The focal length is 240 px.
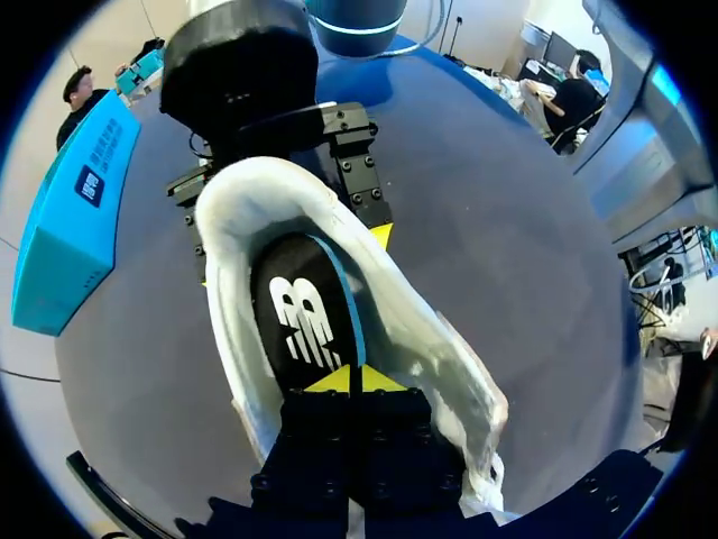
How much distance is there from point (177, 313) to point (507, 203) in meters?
0.338

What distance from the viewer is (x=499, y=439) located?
0.140 m

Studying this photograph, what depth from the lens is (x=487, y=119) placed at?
24.3cm

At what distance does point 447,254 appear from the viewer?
0.185 m

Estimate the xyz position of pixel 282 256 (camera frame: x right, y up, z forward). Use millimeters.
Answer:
(-36, 9, 109)

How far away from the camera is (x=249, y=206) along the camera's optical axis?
0.078 metres

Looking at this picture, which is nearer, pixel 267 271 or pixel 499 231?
pixel 267 271

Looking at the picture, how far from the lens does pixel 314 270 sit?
0.108 meters

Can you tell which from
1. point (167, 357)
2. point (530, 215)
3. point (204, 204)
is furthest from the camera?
point (530, 215)

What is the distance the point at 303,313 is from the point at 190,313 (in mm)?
136

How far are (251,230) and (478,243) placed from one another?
0.590ft

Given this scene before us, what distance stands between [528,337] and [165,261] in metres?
0.354

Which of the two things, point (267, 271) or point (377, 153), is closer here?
point (267, 271)

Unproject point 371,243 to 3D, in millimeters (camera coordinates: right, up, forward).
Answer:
(6, 12, 89)

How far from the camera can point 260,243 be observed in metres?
0.107

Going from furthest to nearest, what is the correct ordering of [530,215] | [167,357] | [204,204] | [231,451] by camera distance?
[530,215]
[167,357]
[231,451]
[204,204]

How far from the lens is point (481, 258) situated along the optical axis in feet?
0.607

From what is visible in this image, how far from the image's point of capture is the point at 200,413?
0.475 feet

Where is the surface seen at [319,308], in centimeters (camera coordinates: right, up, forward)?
(-1.7, -1.5, 10.7)

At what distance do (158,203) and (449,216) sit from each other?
323mm

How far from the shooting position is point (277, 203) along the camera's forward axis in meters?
0.084

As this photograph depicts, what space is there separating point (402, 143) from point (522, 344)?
0.228m

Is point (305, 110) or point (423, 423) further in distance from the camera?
point (305, 110)
